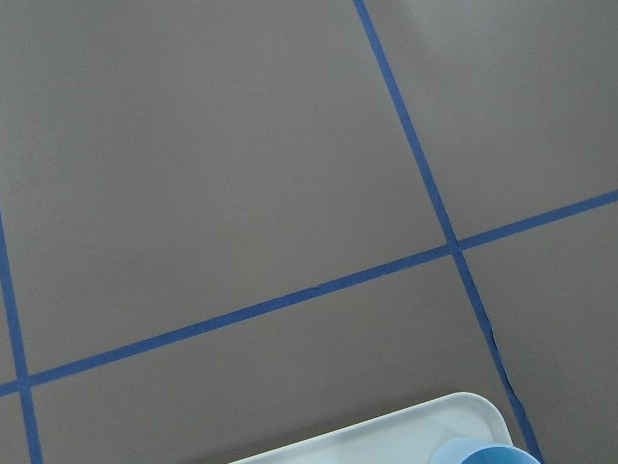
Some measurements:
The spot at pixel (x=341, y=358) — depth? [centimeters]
roughly 40.9 cm
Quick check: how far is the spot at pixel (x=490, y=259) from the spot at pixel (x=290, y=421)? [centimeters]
roughly 23.0 cm
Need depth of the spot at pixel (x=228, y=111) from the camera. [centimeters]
roughly 46.4 cm
